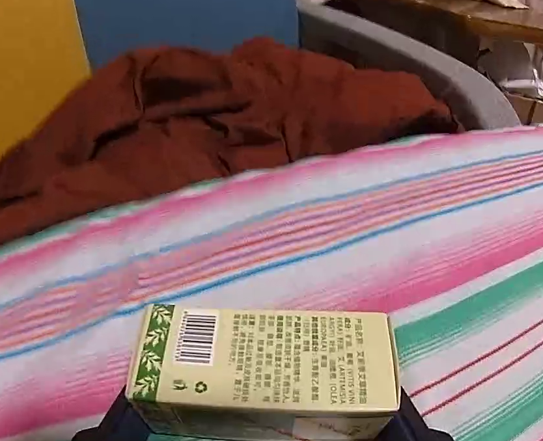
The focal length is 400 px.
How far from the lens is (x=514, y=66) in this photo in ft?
2.196

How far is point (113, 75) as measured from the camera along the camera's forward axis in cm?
33.2

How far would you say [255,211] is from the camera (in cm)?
19.5

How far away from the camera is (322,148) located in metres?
0.375

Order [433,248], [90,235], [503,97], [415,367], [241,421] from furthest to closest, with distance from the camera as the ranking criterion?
1. [503,97]
2. [90,235]
3. [433,248]
4. [415,367]
5. [241,421]

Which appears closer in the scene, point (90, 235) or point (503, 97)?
point (90, 235)

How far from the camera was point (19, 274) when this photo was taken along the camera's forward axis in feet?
0.566

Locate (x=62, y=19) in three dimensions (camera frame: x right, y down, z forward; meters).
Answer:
(-0.339, -0.352, 0.547)

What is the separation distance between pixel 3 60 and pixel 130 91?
1.370ft

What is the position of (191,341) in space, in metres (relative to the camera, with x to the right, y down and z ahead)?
(-0.022, 0.033, 0.105)

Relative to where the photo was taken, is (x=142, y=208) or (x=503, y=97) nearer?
(x=142, y=208)

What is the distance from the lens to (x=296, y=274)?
0.163m

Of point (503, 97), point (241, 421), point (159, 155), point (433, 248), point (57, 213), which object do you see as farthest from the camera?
point (503, 97)

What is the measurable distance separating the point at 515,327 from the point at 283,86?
1.102 ft

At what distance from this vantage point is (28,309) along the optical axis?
155 millimetres

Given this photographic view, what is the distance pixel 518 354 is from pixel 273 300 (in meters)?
0.099

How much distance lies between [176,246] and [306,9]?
2.155 ft

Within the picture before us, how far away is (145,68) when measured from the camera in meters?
0.341

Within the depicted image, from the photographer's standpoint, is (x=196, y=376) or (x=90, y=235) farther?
(x=90, y=235)

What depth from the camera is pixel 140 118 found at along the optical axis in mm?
330

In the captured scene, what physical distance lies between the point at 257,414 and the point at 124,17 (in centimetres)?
67.8

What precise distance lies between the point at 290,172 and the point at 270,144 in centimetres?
16.6

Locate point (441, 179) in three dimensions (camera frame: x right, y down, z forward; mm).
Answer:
(94, -25, 211)
